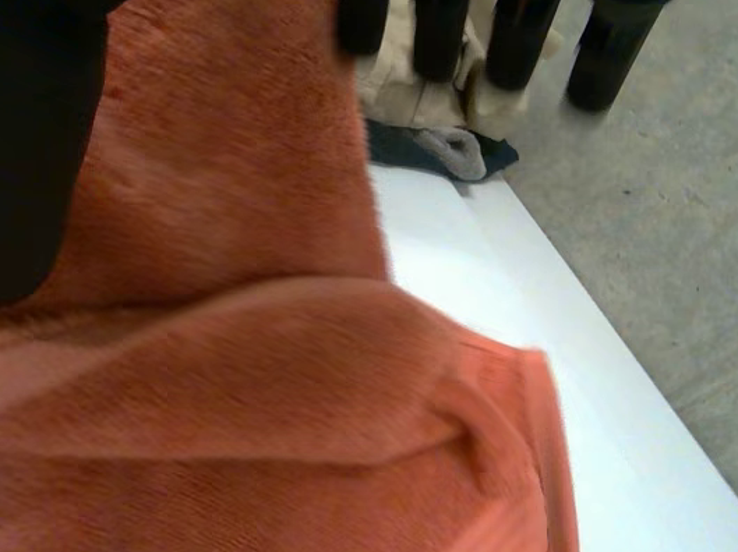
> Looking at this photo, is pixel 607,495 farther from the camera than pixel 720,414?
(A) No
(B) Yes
A
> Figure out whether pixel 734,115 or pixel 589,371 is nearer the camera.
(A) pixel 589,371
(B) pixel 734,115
A
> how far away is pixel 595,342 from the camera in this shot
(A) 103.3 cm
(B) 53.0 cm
B
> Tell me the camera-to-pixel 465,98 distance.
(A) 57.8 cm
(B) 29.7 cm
A
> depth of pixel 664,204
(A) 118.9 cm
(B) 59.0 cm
B
